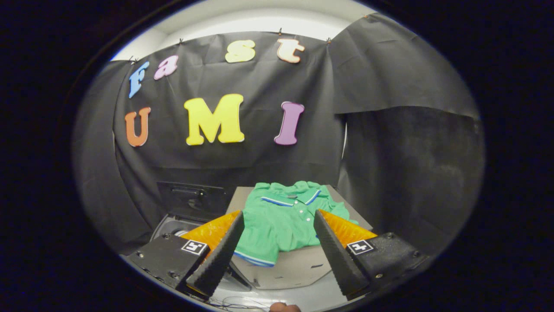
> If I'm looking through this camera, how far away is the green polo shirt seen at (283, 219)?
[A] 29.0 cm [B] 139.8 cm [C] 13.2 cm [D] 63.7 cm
A
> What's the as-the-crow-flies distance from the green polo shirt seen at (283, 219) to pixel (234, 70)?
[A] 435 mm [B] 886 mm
B
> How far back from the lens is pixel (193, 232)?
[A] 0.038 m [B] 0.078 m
B
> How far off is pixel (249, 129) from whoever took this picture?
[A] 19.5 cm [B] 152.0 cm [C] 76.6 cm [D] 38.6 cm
C
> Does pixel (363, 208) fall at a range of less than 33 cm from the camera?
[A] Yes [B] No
B
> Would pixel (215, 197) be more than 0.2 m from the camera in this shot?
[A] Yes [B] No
A
